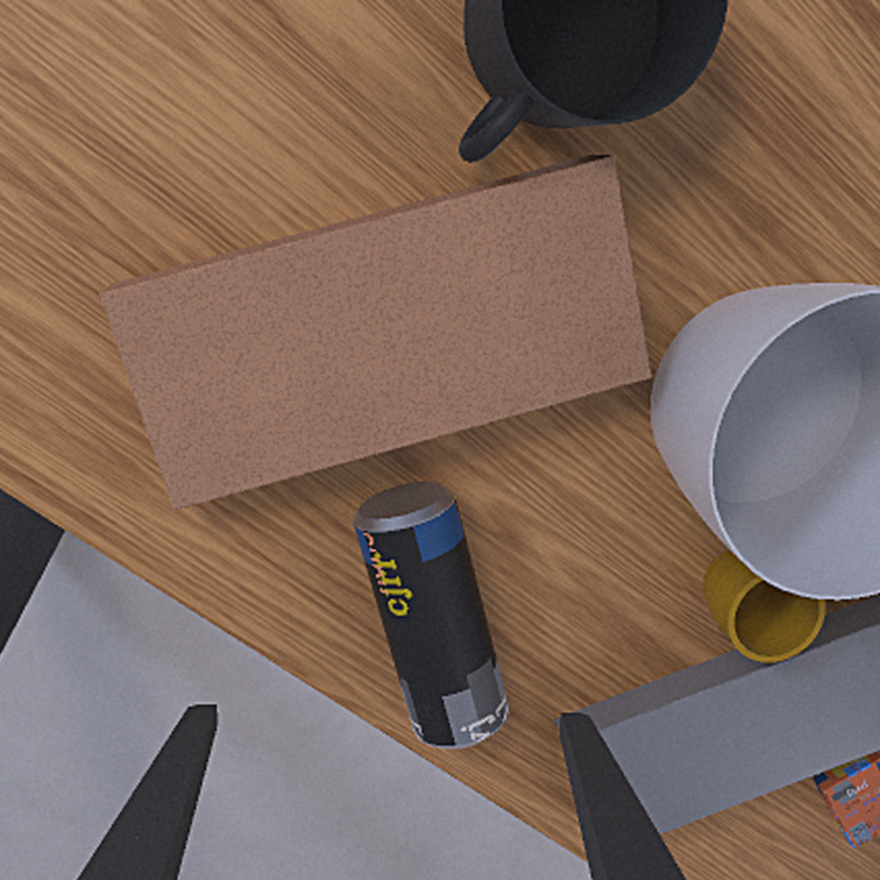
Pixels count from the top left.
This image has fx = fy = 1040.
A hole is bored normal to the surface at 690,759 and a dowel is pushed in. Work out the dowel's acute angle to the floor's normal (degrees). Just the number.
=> 0
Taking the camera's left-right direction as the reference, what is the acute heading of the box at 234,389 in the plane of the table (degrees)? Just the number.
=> 13
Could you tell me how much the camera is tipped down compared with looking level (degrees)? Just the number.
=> 72
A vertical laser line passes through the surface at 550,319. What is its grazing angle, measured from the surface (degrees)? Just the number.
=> 90
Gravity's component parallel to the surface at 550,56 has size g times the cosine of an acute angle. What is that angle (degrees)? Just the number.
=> 90
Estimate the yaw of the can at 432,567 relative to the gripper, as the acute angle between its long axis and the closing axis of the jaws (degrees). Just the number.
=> 74
